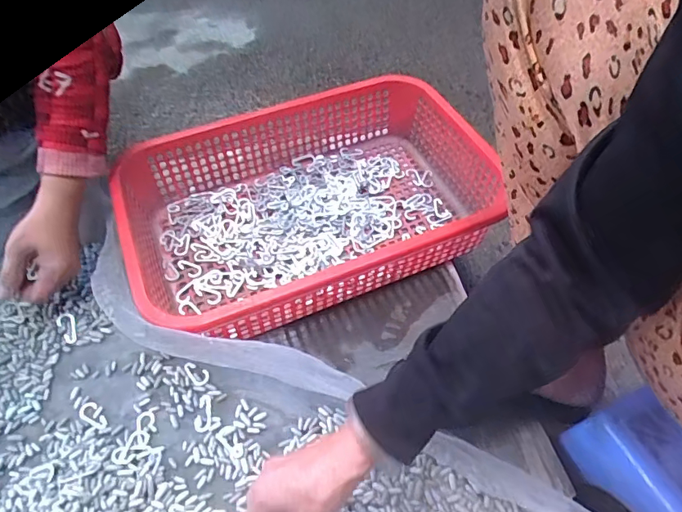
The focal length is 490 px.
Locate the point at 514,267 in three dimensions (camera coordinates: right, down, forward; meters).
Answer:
(0.118, 0.008, 0.332)

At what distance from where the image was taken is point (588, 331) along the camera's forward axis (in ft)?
1.046

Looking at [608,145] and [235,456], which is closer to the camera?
[608,145]

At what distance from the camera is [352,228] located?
675 mm

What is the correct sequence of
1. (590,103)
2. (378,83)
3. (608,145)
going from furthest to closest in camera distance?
(378,83), (590,103), (608,145)

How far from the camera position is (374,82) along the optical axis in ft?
2.384

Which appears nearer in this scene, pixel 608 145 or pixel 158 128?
pixel 608 145

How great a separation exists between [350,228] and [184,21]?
102.5 cm

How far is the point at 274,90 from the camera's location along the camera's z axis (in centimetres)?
116.3

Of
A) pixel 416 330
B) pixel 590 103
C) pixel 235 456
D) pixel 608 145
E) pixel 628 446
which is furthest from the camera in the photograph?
pixel 416 330

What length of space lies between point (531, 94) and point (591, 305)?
161 millimetres

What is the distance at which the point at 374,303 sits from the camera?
2.029 ft

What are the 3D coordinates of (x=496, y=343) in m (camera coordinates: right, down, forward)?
(0.106, 0.060, 0.332)

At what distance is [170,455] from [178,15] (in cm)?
124.3

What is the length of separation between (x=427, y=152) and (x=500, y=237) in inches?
8.02

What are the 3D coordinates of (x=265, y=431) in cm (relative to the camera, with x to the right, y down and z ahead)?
(-8.0, 18.6, 51.8)

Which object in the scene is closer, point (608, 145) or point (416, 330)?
point (608, 145)

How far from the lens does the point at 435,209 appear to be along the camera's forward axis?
0.700m

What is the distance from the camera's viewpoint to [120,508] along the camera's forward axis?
0.456 meters

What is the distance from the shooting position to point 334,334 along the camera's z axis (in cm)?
59.2

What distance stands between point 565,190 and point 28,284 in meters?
0.526

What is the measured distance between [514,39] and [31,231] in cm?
49.1

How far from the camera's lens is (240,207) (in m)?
0.703
